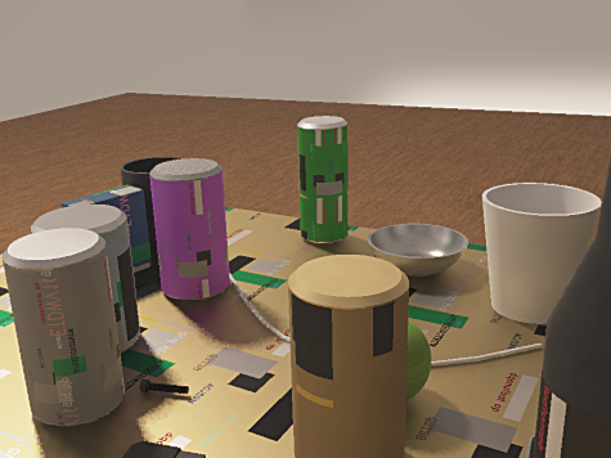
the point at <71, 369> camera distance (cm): 44
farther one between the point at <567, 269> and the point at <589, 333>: point at <567, 269>
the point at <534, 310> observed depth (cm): 58
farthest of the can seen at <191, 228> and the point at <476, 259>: point at <476, 259>
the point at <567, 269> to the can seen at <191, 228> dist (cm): 31
